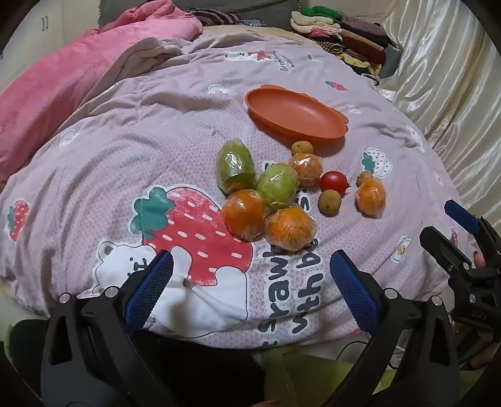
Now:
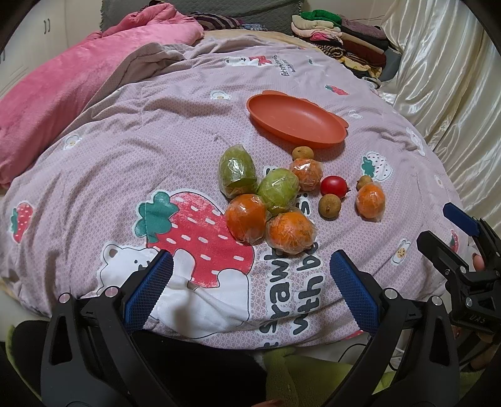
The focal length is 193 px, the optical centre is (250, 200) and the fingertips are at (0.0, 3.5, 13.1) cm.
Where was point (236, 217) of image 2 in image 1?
[234, 213]
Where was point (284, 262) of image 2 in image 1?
[283, 260]
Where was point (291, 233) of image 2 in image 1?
[291, 230]
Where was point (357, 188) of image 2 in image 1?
[357, 184]
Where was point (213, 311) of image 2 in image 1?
[210, 311]
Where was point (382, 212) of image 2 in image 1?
[382, 209]
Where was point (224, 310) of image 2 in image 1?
[222, 309]
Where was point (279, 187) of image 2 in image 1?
[278, 182]
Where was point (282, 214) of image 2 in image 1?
[282, 210]
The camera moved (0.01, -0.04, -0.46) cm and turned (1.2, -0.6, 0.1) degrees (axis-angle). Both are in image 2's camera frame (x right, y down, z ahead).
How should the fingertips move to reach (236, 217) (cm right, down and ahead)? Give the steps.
Match in image 1: (234, 213)
Lens distortion: small
Corrected for the turn = (234, 213) rotated by (-1.2, 0.6, -0.1) degrees = (236, 217)
Parallax in x = 236 - 236 = 0 px, too small to triangulate
Depth by eye ≈ 16.0 cm
Right of the camera = (x - centre x) × depth / focal length = (236 - 250) × 16.0 / 193 = -1.2 cm
Down from the camera = (y - centre y) × depth / focal length = (217 - 200) × 16.0 / 193 = 1.4 cm
From the fingertips = (right, down, depth) - fingertips = (-1.2, 1.4, 16.0) - (0.0, 3.5, 13.1) = (-1.2, -2.1, 2.9) cm
Is that point where the fingertips would close? no
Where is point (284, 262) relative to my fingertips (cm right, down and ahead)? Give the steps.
Match in image 1: (283, 260)
Lens distortion: small
Corrected for the turn = (283, 260) rotated by (-1.2, 0.6, -0.1) degrees = (285, 265)
Parallax in y = 265 - 262 = 3 px, too small to triangulate
Depth by eye ≈ 16.4 cm
Right of the camera ≈ 3.0 cm
Down from the camera ≈ 5.5 cm
From the fingertips = (right, down, depth) - fingertips = (3.0, 5.5, 16.4) - (0.0, 3.5, 13.1) = (3.0, 2.0, 3.3) cm
Is that point where the fingertips would close? no
